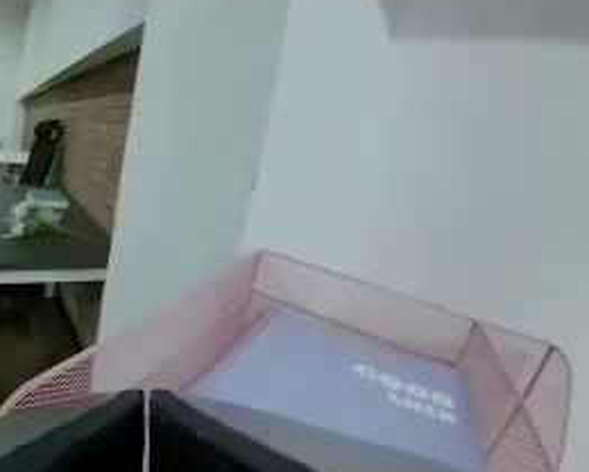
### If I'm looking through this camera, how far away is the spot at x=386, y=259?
46.1 centimeters

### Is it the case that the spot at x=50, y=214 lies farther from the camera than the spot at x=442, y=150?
yep

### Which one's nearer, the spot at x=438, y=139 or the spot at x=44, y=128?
the spot at x=438, y=139

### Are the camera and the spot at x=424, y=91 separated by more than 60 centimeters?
nope

